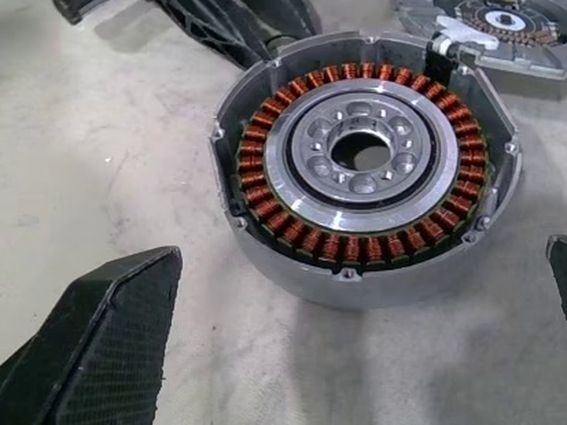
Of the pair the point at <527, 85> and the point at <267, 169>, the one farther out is the point at <527, 85>.
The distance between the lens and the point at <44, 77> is 24 cm.
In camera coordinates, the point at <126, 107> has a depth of 23 cm.
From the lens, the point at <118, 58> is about 24 cm away.
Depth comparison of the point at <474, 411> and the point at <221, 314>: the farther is the point at <221, 314>.
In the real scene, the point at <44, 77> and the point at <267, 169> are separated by 13 cm, point to point.
